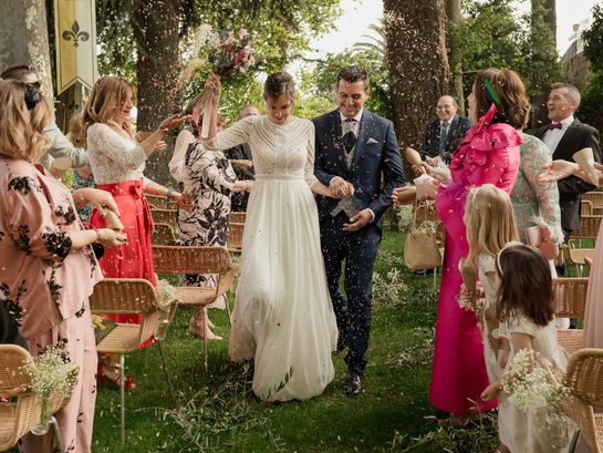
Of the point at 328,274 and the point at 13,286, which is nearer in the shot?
the point at 13,286

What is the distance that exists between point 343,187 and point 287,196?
41 cm

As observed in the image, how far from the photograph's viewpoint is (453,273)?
4.60 m

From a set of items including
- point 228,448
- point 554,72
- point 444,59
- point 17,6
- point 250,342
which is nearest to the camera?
point 228,448

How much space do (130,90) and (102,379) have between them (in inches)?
83.4

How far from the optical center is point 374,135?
5373 mm

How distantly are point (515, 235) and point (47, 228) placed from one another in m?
2.35

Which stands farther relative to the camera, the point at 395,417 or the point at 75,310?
the point at 395,417

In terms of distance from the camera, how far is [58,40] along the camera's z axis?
829cm

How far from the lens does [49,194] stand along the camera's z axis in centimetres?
331

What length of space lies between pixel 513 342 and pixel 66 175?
20.6 feet

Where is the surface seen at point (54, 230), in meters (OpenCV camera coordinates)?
(-1.03, 0.02, 3.22)

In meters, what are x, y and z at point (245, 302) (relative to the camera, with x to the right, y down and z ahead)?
(-0.38, 0.52, 5.24)

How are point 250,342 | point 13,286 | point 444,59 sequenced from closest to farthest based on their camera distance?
point 13,286, point 250,342, point 444,59

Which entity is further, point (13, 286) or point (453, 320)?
point (453, 320)

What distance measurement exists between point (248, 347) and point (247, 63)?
6.64 ft

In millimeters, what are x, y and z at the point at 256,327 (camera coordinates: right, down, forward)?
(-309, 685, 5246)

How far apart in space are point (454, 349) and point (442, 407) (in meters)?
0.36

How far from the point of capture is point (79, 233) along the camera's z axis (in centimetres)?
338

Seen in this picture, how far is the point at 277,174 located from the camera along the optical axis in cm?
532

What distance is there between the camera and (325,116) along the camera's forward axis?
5480 millimetres

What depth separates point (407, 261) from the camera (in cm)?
670

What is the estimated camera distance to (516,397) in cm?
294
